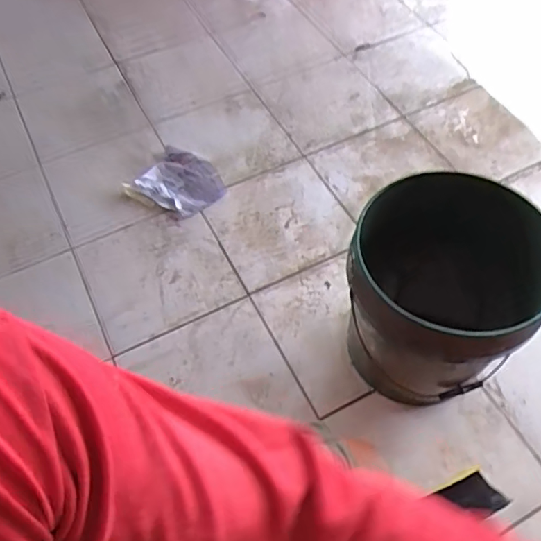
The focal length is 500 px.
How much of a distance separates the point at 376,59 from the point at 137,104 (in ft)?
2.384

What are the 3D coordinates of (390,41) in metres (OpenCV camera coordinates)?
(0.370, -0.703, 1.577)

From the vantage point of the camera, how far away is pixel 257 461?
1.098 ft

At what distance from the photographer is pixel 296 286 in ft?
3.530

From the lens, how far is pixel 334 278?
3.549 ft

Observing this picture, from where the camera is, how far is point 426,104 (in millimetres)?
1379

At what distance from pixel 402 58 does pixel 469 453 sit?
1.173 m

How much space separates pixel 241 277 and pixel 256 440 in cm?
75.8

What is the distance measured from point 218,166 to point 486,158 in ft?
2.153

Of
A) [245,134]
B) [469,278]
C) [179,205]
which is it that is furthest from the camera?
[245,134]

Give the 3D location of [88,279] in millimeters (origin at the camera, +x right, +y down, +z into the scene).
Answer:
(-404, 21, 1124)

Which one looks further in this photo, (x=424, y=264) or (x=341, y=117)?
(x=341, y=117)

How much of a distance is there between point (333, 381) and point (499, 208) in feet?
1.399

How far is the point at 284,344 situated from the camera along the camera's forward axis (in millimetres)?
1001

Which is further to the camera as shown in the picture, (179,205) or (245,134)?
(245,134)

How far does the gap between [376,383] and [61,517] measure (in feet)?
2.417

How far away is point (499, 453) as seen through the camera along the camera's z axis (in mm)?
863

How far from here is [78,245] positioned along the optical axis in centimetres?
115.5

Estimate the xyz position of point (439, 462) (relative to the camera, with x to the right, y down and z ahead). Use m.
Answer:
(0.295, 0.335, 0.861)

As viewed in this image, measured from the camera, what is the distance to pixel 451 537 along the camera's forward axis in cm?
33.5

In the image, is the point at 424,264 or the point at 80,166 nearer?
the point at 424,264

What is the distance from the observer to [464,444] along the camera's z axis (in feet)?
2.878

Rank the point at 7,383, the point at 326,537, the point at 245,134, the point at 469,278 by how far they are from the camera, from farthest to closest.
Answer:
the point at 245,134 > the point at 469,278 > the point at 326,537 > the point at 7,383
